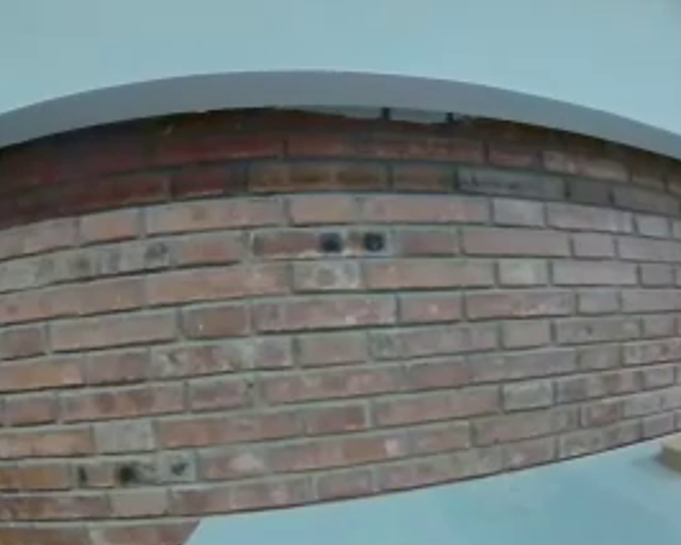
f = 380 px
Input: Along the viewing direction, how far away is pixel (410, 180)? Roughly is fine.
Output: About 69 centimetres
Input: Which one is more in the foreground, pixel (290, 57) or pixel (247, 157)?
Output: Pixel (290, 57)
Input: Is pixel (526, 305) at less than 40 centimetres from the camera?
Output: No
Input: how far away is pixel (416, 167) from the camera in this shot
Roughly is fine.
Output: About 69 centimetres
